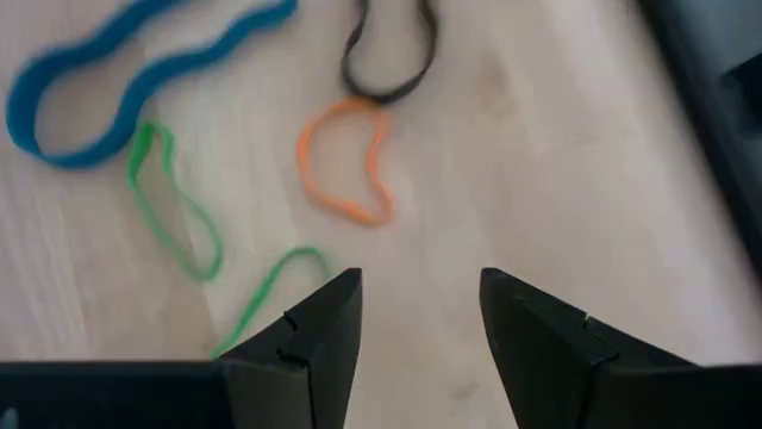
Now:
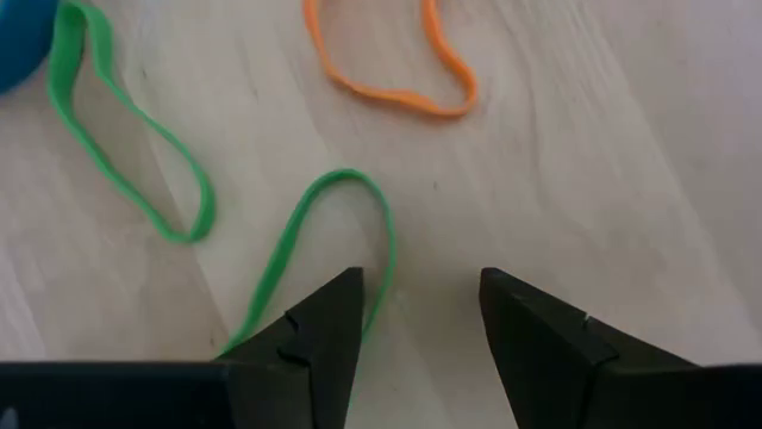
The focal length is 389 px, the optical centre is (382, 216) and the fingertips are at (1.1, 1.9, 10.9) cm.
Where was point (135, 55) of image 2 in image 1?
[182, 154]
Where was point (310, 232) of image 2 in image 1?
[280, 285]
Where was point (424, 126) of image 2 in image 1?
[359, 226]
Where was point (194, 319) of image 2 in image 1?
[195, 332]
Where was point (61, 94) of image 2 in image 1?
[132, 173]
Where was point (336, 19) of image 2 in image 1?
[314, 154]
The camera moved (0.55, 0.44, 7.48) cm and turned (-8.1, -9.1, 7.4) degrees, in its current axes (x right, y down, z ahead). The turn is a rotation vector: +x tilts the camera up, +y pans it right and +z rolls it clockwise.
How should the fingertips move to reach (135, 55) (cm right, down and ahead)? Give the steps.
Same point in image 1: (182, 154)
Lens distortion: small
With the camera's turn undone = (182, 154) rotated by (8.1, 9.1, -7.4) degrees = (241, 124)
Shift in x = 241 − 135 = 106 px
Pixels from centre = 241 − 382 = -141 px
Depth = (focal length × move right − pixels from centre × move ahead) / shift = (389 × 0.55 − (-141) × 7.48) / 106 = (213.95 − (-1054.68)) / 106 = 1268.63 / 106 = 12.0 cm
Right of the camera ≈ -7.8 cm
Down from the camera ≈ -5.0 cm
From the fingertips = (right, down, depth) − fingertips = (-7.8, -5.0, 12.0) − (1.1, 1.9, 10.9) = (-8.9, -6.9, 1.1) cm
Between the fingers? no
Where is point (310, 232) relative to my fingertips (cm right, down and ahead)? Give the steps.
Same point in image 1: (280, 285)
Lens distortion: small
With the camera's turn undone = (280, 285) rotated by (8.1, 9.1, -7.4) degrees = (351, 236)
Shift in x = 351 − 310 = 41 px
Pixels from centre = 351 − 382 = -31 px
Depth = (focal length × move right − pixels from centre × move ahead) / shift = (389 × 0.55 − (-31) × 7.48) / 41 = (213.95 − (-231.88)) / 41 = 445.83 / 41 = 10.9 cm
Right of the camera = (x − centre x) × depth / focal length = (310 − 382) × 10.9 / 389 = -2.0 cm
Down from the camera = (y − centre y) × depth / focal length = (232 − 216) × 10.9 / 389 = 0.4 cm
From the fingertips = (right, down, depth) − fingertips = (-2.0, 0.4, 10.9) − (1.1, 1.9, 10.9) = (-3.1, -1.5, 0.0) cm
Between the fingers? maybe
